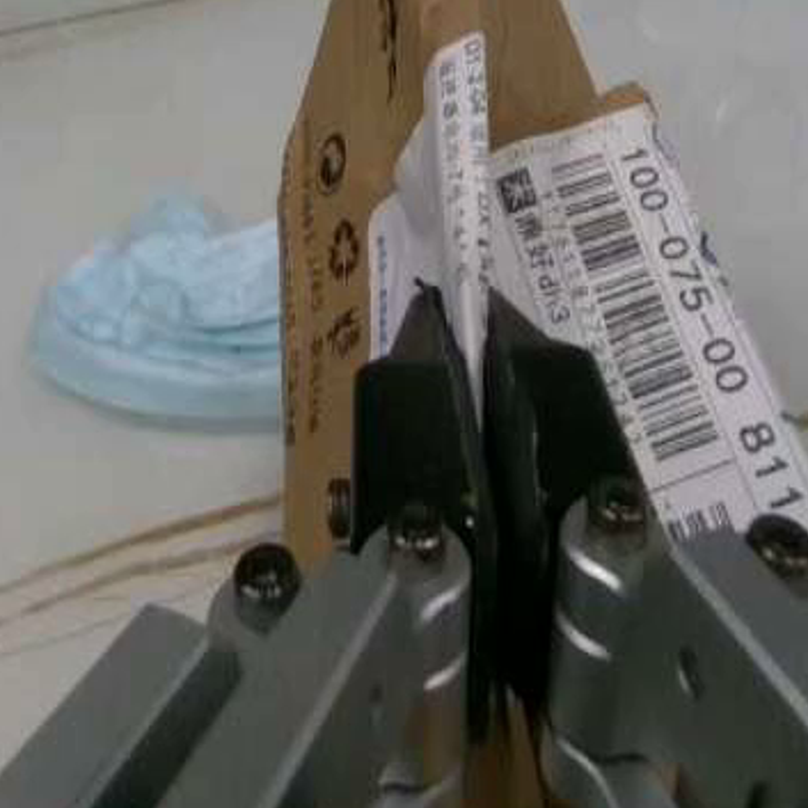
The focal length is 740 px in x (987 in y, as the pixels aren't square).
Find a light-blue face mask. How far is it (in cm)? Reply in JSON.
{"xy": [161, 323], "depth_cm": 29.6}
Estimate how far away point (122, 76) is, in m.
0.430
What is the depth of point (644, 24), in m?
0.341
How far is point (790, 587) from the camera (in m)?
0.079
